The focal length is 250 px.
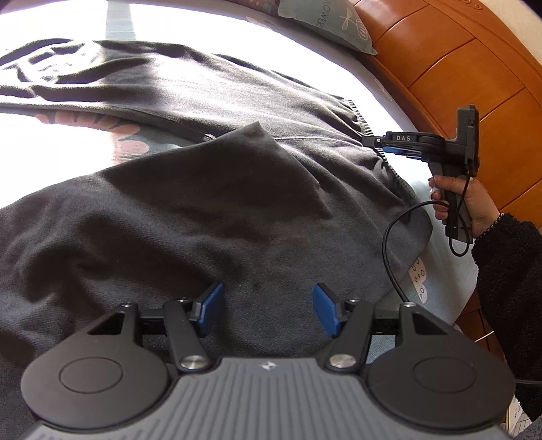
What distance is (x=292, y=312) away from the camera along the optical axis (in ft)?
0.577

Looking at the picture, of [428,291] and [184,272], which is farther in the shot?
[428,291]

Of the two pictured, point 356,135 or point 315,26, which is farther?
point 315,26

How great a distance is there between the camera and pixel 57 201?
11.0 cm

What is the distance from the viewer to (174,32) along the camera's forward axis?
29.9cm

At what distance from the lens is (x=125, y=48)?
226 millimetres

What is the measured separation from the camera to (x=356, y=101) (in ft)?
1.581

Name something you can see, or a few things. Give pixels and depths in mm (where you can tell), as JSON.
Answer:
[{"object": "dark grey fleece garment", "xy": [210, 189], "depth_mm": 185}, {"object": "black cable", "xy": [385, 243]}, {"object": "fuzzy black sleeve", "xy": [508, 278]}, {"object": "orange wooden headboard", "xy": [457, 67]}]

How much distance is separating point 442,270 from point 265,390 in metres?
0.402

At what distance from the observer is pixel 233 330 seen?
0.148 m

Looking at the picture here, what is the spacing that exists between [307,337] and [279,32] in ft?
2.267

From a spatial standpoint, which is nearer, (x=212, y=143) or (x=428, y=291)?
(x=212, y=143)

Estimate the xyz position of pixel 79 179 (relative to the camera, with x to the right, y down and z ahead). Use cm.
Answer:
(-12.2, -3.1, 12.8)

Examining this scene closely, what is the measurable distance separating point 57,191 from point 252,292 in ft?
0.477

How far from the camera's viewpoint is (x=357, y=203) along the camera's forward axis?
272 mm

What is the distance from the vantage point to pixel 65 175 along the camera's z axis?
137 millimetres

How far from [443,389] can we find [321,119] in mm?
345

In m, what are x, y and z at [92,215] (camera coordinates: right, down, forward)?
(-0.099, -0.007, 0.117)
